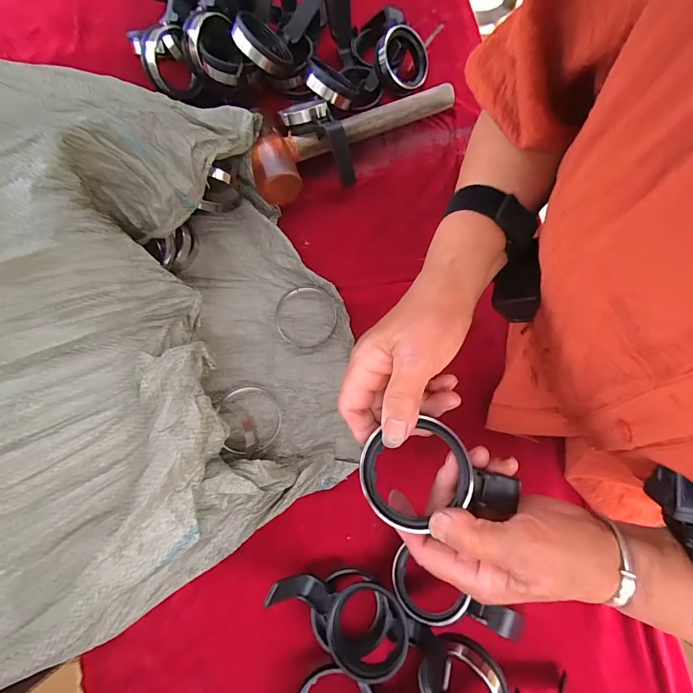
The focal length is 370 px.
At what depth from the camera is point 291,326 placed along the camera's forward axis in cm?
44.5

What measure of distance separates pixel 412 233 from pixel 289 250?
0.154m

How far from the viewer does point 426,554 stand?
0.238 metres

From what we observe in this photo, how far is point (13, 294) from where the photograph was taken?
0.321 metres

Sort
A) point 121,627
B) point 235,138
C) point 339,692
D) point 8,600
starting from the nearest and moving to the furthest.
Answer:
point 8,600
point 121,627
point 339,692
point 235,138

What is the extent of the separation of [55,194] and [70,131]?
7.1 centimetres

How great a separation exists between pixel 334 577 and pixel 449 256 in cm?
31.2

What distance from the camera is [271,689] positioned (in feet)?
1.168

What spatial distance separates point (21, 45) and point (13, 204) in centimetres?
46.9

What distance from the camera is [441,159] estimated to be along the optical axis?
503 millimetres

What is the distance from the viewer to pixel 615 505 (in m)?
0.379

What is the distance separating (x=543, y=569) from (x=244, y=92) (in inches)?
23.80

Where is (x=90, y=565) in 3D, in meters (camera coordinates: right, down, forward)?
(-0.185, 0.158, 0.271)

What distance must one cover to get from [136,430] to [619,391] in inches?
14.29

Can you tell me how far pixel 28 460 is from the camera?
29.7cm

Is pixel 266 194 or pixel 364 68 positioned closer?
pixel 266 194

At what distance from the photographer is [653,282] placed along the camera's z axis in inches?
7.02

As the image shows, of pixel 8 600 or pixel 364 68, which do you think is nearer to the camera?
pixel 8 600

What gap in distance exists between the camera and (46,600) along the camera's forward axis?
0.274 meters

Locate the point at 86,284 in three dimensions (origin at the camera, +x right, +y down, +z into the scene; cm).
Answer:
(-22.8, -5.4, 32.9)

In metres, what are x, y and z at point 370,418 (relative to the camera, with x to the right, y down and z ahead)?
(0.017, 0.051, 0.265)

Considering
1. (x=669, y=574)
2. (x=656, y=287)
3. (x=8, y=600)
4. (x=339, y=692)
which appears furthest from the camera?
(x=339, y=692)
